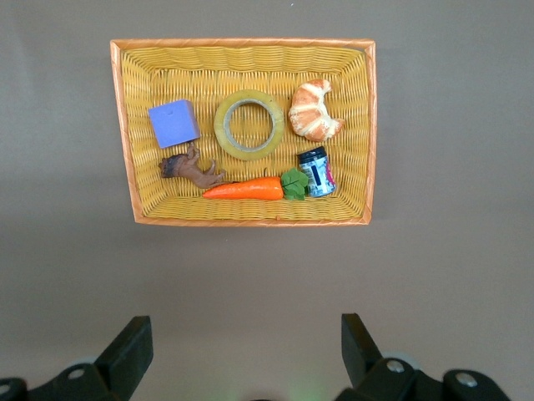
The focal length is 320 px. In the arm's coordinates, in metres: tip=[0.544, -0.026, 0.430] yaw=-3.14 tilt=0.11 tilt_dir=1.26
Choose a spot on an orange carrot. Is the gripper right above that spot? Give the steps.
Orange carrot: at (265, 188)
Going straight down, the gripper lands at: (267, 187)
Gap right in the picture: about -0.004 m
Gap up in the picture: about -0.002 m
Picture right, in the arm's axes = (cos(yaw), sin(yaw)) = (cos(-3.14), sin(-3.14)) = (-1.000, -0.002)
Picture up, in the arm's axes = (-sin(yaw), cos(yaw)) = (0.002, -1.000)
Move = gap right * picture right + gap up * picture up = -0.004 * (-1.000, -0.002) + (-0.002) * (0.002, -1.000) = (0.004, 0.002) m
Goal = tip + move = (0.544, -0.026) + (0.004, 0.002) = (0.548, -0.024) m
Length of the move = sqrt(0.004^2 + 0.002^2) = 0.004 m
Lined up (within 0.02 m)? 0.004 < 0.02, so yes
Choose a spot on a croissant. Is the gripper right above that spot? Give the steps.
Croissant: at (312, 123)
Going straight down, the gripper lands at: (267, 187)
Gap right in the picture: about 0.072 m
Gap up in the picture: about 0.104 m
Picture right, in the arm's axes = (cos(yaw), sin(yaw)) = (cos(-3.14), sin(-3.14)) = (-1.000, -0.002)
Picture up, in the arm's axes = (-sin(yaw), cos(yaw)) = (0.002, -1.000)
Move = gap right * picture right + gap up * picture up = 0.072 * (-1.000, -0.002) + 0.104 * (0.002, -1.000) = (-0.072, -0.104) m
Goal = tip + move = (0.544, -0.026) + (-0.072, -0.104) = (0.472, -0.130) m
Length of the move = sqrt((-0.072)^2 + (-0.104)^2) = 0.126 m
Lined up (within 0.02 m)? 0.126 >= 0.02, so no
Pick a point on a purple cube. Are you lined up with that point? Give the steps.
Purple cube: at (175, 124)
Going straight down, the gripper lands at: (267, 187)
Gap right in the picture: about -0.139 m
Gap up in the picture: about 0.103 m
Picture right, in the arm's axes = (cos(yaw), sin(yaw)) = (cos(-3.14), sin(-3.14)) = (-1.000, -0.002)
Picture up, in the arm's axes = (-sin(yaw), cos(yaw)) = (0.002, -1.000)
Move = gap right * picture right + gap up * picture up = -0.139 * (-1.000, -0.002) + 0.103 * (0.002, -1.000) = (0.139, -0.103) m
Goal = tip + move = (0.544, -0.026) + (0.139, -0.103) = (0.683, -0.129) m
Length of the move = sqrt(0.139^2 + (-0.103)^2) = 0.173 m
Lined up (within 0.02 m)? 0.173 >= 0.02, so no
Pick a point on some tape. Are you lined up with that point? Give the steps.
Tape: at (245, 96)
Going straight down, the gripper lands at: (267, 187)
Gap right in the picture: about -0.034 m
Gap up in the picture: about 0.147 m
Picture right, in the arm's axes = (cos(yaw), sin(yaw)) = (cos(-3.14), sin(-3.14)) = (-1.000, -0.002)
Picture up, in the arm's axes = (-sin(yaw), cos(yaw)) = (0.002, -1.000)
Move = gap right * picture right + gap up * picture up = -0.034 * (-1.000, -0.002) + 0.147 * (0.002, -1.000) = (0.034, -0.147) m
Goal = tip + move = (0.544, -0.026) + (0.034, -0.147) = (0.578, -0.173) m
Length of the move = sqrt(0.034^2 + (-0.147)^2) = 0.151 m
Lined up (within 0.02 m)? 0.151 >= 0.02, so no
